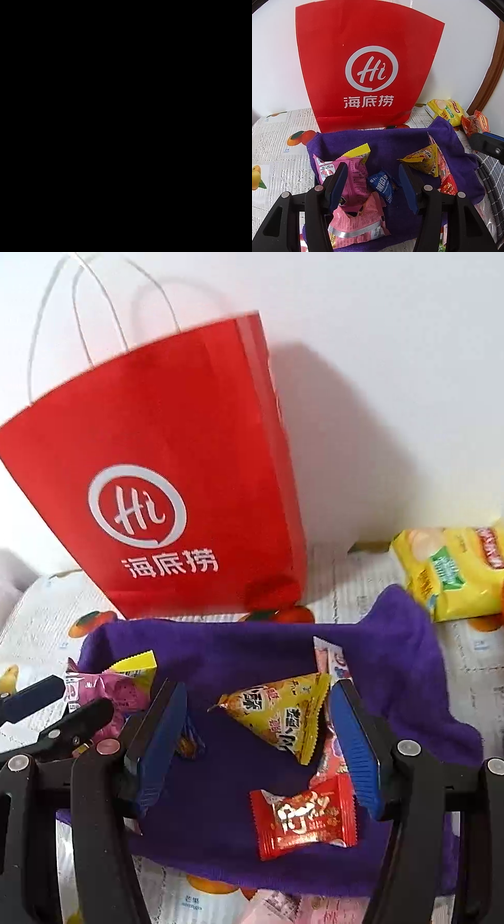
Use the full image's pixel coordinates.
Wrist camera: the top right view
3D dist the fruit-print tabletop at (274, 147) to the small blue packet at (383, 186):
10.7 inches
the small blue packet at (383, 186) distance from lens:
6.3 inches
the purple towel at (395, 143) camera range:
10.1 inches
